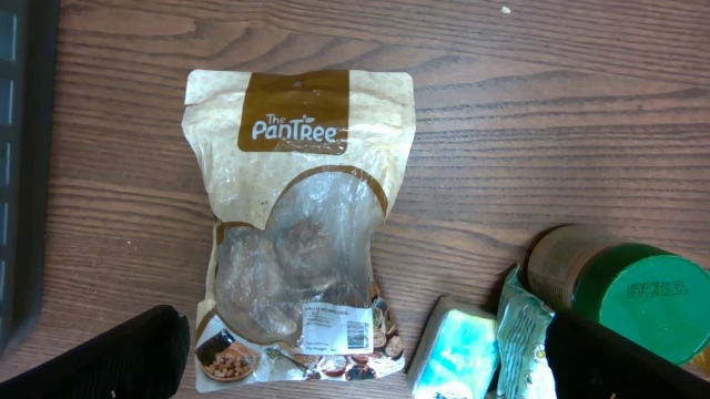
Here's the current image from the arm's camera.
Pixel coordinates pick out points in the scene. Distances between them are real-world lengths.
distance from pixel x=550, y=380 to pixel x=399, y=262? 0.120m
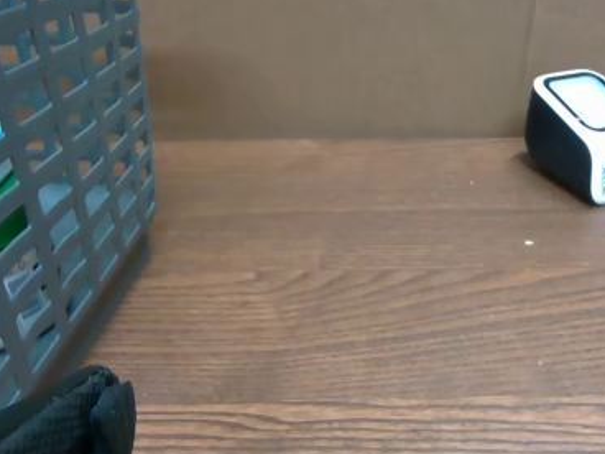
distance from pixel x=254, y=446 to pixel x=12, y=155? 0.180m
